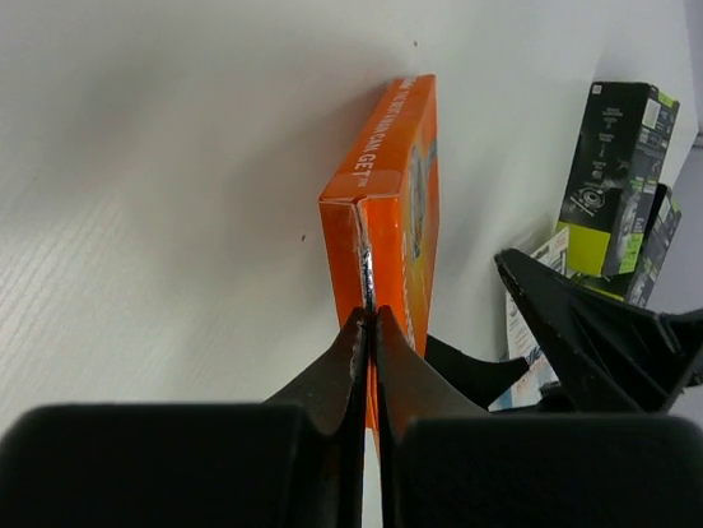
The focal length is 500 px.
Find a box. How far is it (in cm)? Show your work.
Position in the image: (628, 120)
Edges: (586, 274), (638, 83)
Apparent size = √((638 - 586)² + (274 - 83)²) = 198 px
Actual size ≈ 18.0 cm
Depth = focal length · actual size / apparent size = 500 · 18.0 / 198 = 45.5 cm
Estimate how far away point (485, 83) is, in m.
0.360
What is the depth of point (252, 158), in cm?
24.7
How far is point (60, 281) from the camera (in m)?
0.202
